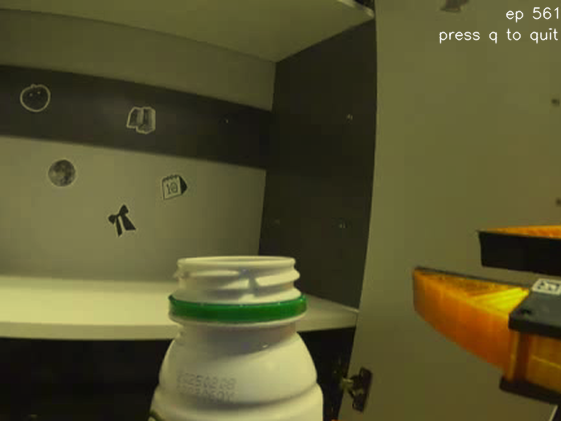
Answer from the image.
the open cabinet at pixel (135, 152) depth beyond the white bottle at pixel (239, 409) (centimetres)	47.3
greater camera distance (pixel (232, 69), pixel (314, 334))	pixel (232, 69)
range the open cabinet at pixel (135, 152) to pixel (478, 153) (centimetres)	44.7
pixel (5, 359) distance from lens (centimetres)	44.6
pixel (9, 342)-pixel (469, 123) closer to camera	pixel (469, 123)
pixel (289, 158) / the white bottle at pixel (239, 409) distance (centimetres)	55.5
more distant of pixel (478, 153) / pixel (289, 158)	pixel (289, 158)
